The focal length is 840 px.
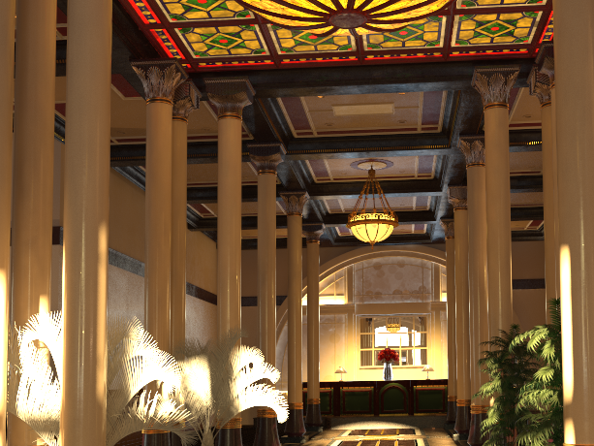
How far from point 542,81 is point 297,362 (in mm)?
9641

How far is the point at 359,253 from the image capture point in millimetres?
28367

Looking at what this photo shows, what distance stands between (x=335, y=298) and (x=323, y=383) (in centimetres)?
411

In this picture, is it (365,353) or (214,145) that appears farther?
(365,353)

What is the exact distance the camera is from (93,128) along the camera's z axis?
23.0 ft

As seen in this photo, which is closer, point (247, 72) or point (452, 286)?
point (247, 72)

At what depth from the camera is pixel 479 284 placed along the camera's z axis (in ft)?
50.0

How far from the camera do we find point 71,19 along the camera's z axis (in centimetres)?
719

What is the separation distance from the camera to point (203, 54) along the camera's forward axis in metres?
12.7

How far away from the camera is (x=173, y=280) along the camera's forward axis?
40.9 feet

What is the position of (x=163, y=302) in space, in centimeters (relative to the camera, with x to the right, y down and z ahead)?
(-180, 109, 1161)

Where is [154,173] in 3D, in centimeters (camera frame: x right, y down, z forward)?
(-195, -66, 1190)

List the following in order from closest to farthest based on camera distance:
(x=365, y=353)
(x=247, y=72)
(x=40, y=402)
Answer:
(x=40, y=402) → (x=247, y=72) → (x=365, y=353)

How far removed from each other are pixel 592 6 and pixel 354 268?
2205cm

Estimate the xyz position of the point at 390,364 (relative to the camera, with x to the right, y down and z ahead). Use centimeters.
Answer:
(294, 428, 2520)

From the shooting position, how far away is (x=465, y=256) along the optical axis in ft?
63.7

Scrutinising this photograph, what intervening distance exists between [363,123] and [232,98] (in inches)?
153

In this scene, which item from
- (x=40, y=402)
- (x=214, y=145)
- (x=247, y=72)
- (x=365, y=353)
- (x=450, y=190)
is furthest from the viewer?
(x=365, y=353)

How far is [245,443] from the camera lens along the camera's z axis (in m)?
19.3

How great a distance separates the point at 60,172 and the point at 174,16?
556 centimetres

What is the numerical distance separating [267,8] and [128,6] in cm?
196

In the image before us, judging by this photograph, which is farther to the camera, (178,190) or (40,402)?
(178,190)

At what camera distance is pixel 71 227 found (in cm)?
685
